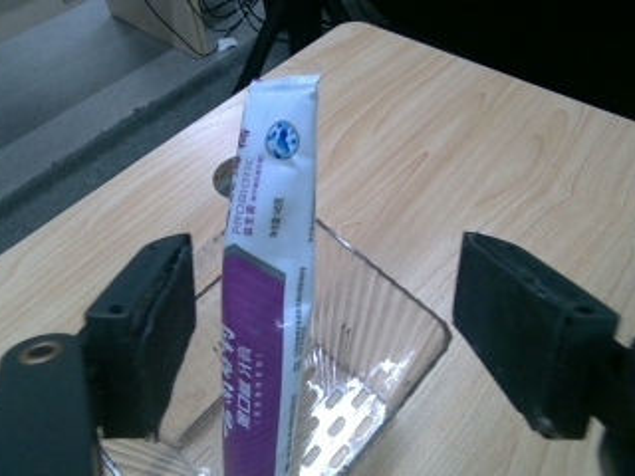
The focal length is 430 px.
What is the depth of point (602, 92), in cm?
105.2
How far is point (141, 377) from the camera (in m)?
0.07
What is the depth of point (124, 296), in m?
0.07
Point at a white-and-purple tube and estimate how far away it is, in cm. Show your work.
Pixel: (268, 235)
Edge pixels: (223, 273), (312, 277)
Size in pixels = √((312 - 223)² + (277 - 273)²) = 89 px
Physical size ≈ 3.4 cm
Distance from the camera = focal length × physical size / size in pixels = 430 × 3.4 / 89 = 16.4 cm
